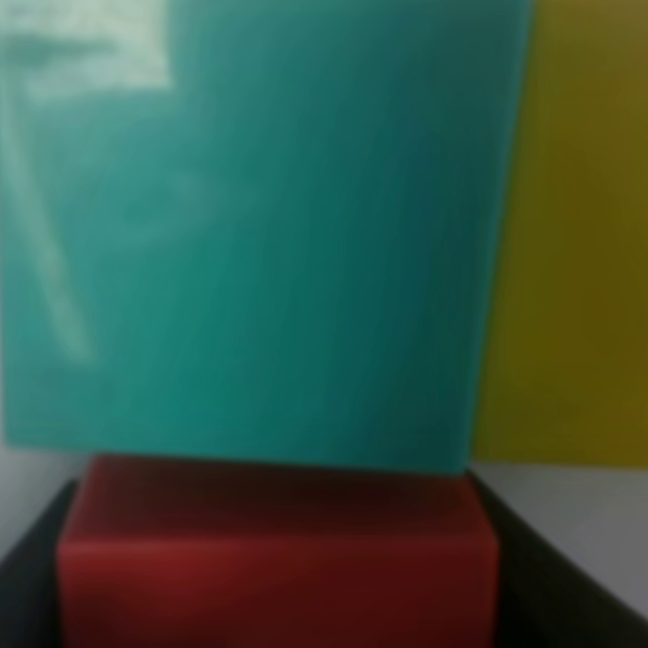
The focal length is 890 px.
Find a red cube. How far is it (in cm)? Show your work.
Position in the image: (274, 550)
Opposite edges: (57, 552), (498, 552)
Size in pixels = 498 - 57 = 441 px
Physical size: about 4.2 cm
Distance = focal length * physical size / size in pixels = 890 * 4.2 / 441 = 8.5 cm
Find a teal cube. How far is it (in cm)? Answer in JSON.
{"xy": [256, 218], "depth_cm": 7.4}
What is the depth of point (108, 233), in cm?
7.4
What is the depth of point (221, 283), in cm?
7.6
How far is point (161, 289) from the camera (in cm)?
7.6
